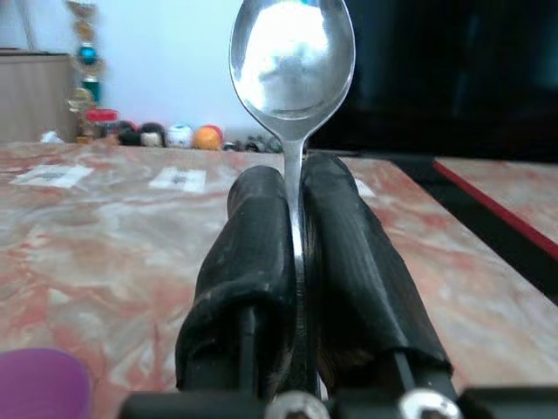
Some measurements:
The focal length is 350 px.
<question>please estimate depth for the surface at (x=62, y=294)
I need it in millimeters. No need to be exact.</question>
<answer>331 mm.</answer>
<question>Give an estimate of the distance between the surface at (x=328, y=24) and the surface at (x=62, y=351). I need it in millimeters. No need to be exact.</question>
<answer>293 mm.</answer>
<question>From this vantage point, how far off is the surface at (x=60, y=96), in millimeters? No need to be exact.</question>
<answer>1025 mm.</answer>
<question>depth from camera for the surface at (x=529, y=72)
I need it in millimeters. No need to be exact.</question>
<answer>961 mm.</answer>
